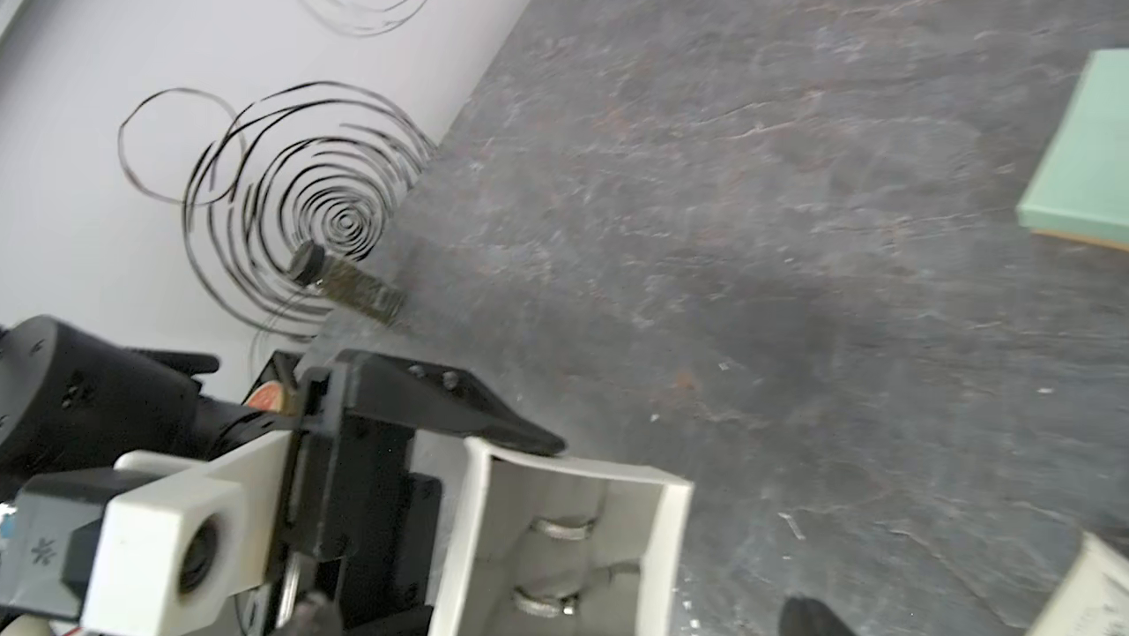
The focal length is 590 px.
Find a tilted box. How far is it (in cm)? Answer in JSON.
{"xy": [657, 593], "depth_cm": 19.0}
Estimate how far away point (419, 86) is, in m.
0.753
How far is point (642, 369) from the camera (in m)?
0.395
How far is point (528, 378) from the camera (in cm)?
46.0
